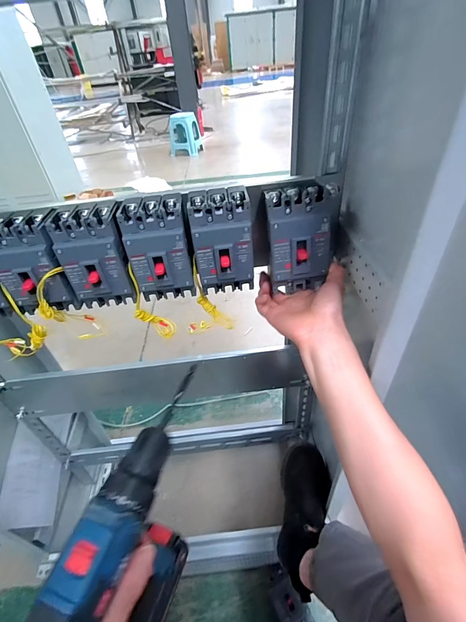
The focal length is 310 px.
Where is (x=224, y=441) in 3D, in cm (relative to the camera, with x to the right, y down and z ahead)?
(-2.2, 35.5, 85.1)

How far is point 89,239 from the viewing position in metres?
0.38

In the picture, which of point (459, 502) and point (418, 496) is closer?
point (418, 496)

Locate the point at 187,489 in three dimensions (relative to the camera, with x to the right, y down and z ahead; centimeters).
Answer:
(-14.4, 56.4, 98.5)

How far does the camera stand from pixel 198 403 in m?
1.24

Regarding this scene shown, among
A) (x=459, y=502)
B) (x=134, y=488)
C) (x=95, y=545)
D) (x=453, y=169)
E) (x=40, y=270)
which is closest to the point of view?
(x=95, y=545)

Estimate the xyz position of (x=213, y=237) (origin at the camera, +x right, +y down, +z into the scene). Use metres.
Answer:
(-0.024, -0.091, 0.384)

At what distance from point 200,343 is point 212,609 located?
895 mm

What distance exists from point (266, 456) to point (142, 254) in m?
0.84

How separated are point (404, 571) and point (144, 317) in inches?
16.02

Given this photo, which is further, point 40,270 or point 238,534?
point 238,534

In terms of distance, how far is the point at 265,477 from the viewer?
0.97 m

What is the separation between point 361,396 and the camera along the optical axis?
0.33m

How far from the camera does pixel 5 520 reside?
618 millimetres

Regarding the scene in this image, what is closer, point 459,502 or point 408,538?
point 408,538

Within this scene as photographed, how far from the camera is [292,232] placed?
381mm

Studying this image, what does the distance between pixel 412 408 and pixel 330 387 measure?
557 millimetres

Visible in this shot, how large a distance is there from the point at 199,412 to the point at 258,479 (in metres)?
0.34

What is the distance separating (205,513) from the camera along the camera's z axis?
3.119 ft

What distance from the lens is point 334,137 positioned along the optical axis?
400 mm

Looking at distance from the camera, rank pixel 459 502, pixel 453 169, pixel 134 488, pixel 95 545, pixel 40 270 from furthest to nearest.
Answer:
pixel 453 169, pixel 459 502, pixel 40 270, pixel 134 488, pixel 95 545

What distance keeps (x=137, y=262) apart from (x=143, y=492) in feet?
0.84

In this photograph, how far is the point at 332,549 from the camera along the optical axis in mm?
501
